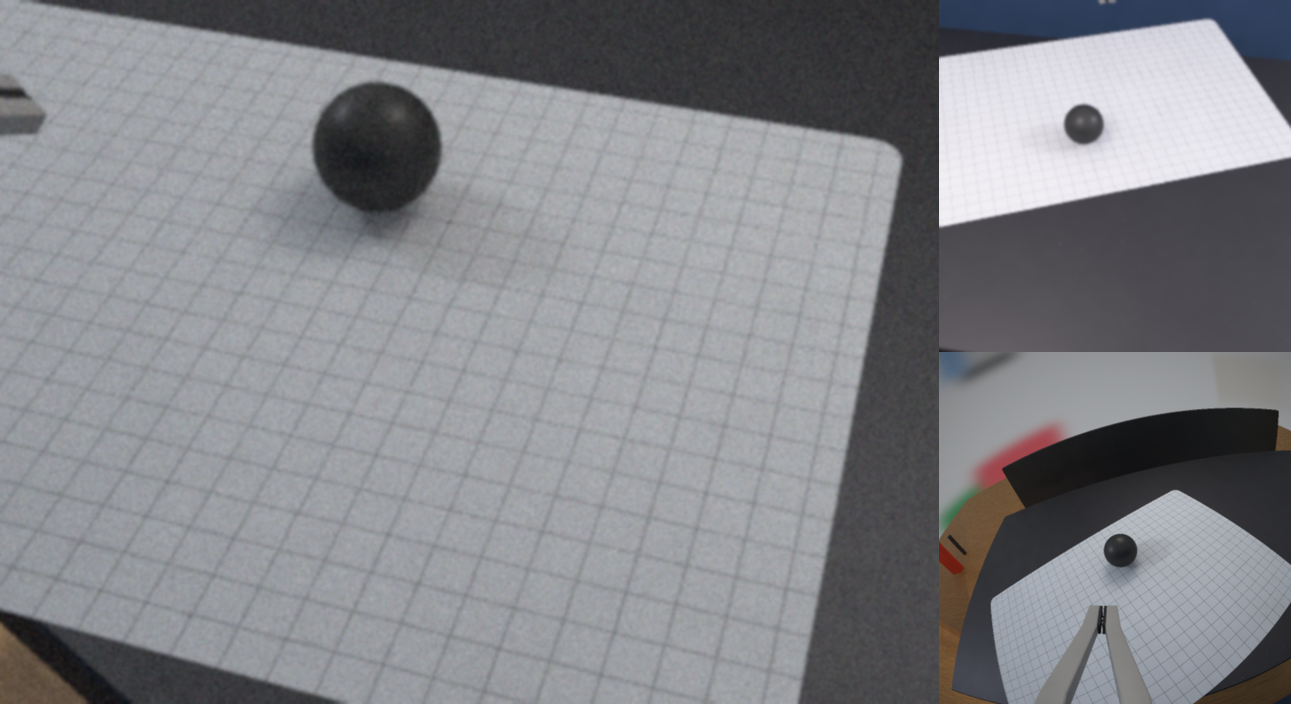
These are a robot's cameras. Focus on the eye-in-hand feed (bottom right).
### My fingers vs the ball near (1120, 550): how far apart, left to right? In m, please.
right by 0.017 m

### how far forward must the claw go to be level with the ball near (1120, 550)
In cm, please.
15.7 cm

